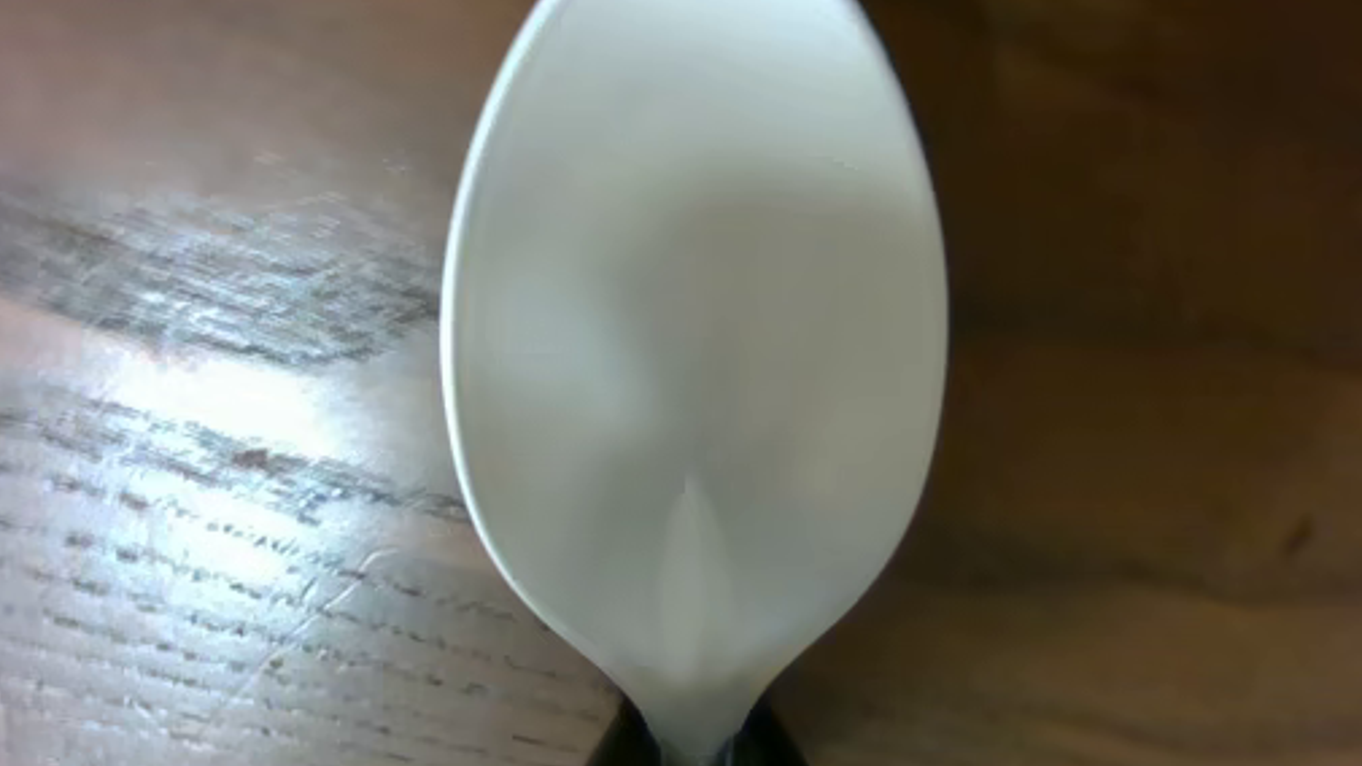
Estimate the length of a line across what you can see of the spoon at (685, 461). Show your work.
Actual size ≈ 4.1 cm
Edges: (457, 461), (926, 461)
Apparent size = 926 − 457 = 469 px
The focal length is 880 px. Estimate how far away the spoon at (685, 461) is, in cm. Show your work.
Depth = focal length × actual size ÷ apparent size = 880 × 4.1 ÷ 469 = 7.7 cm
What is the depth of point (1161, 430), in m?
0.080
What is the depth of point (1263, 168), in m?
0.070
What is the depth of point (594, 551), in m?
0.079
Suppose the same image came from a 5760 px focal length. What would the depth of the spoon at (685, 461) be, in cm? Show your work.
Depth = focal length × actual size ÷ apparent size = 5760 × 4.1 ÷ 469 = 50.4 cm
